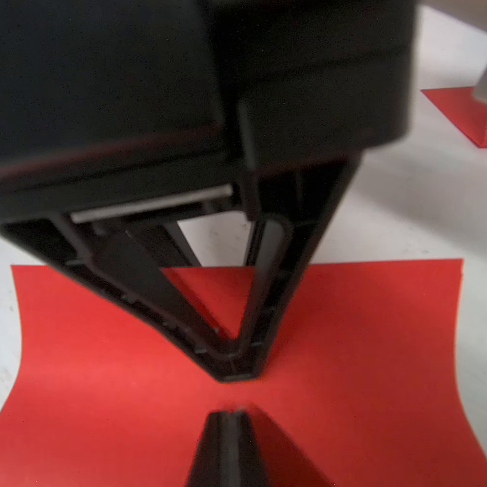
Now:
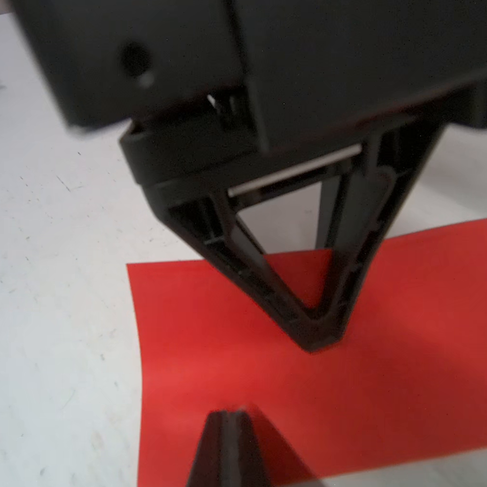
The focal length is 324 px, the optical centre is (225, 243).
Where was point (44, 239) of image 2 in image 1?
out of view
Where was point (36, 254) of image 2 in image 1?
out of view
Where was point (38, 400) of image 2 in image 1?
out of view
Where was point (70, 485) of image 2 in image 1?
out of view
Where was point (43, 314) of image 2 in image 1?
out of view
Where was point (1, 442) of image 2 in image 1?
out of view
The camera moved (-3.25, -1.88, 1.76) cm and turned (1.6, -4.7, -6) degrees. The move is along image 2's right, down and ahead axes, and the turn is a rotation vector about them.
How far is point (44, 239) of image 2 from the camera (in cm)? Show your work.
Same point in image 1: out of view, so can't triangulate
Estimated depth ≈ 15.4 cm
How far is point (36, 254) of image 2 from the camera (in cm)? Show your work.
Same point in image 1: out of view, so can't triangulate
Estimated depth ≈ 14.8 cm
